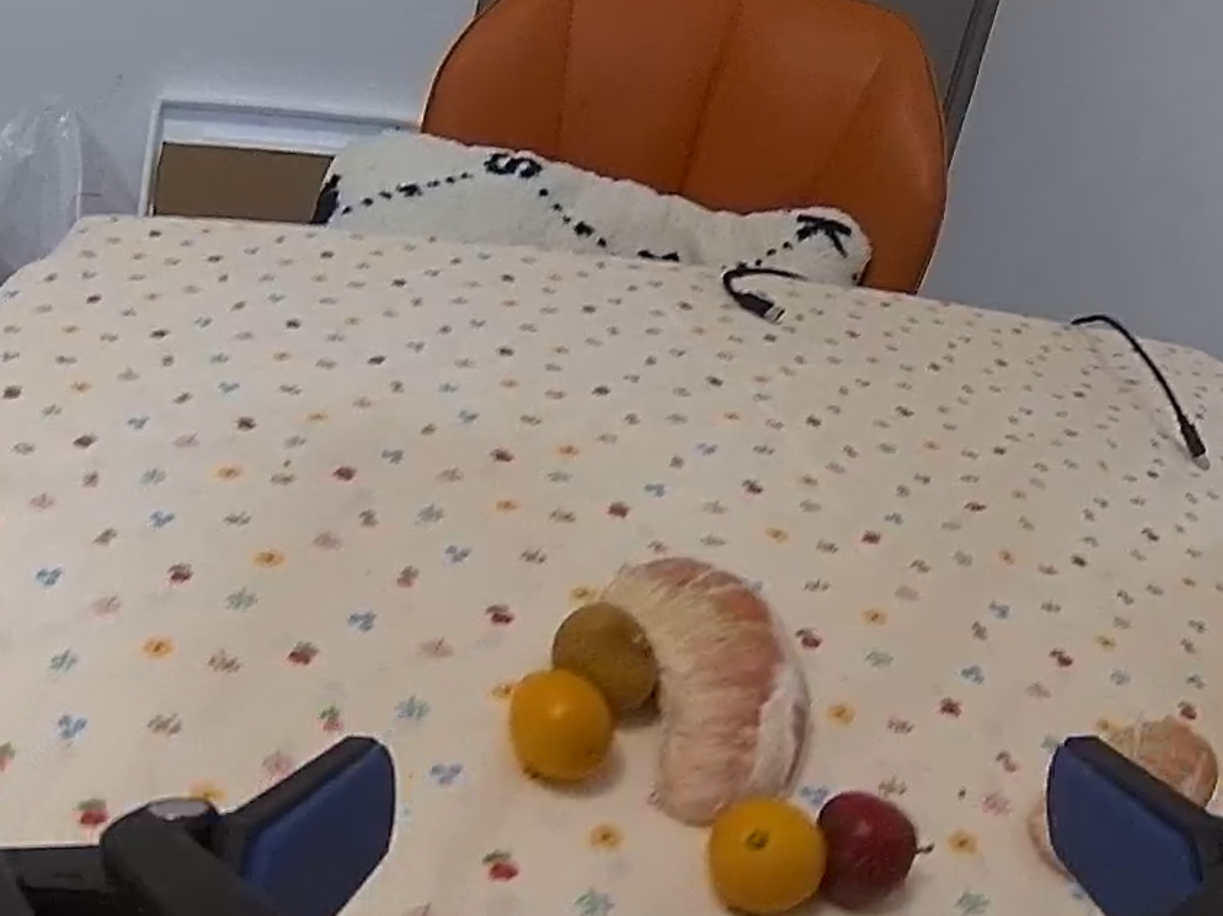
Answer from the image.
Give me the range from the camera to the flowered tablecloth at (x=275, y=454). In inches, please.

13 inches

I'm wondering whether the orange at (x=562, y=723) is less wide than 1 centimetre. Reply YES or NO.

NO

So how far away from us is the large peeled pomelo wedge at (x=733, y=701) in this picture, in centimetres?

26 centimetres

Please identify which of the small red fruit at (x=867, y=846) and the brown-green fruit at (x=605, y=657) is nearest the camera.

The small red fruit

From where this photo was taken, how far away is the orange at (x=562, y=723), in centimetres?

24 centimetres

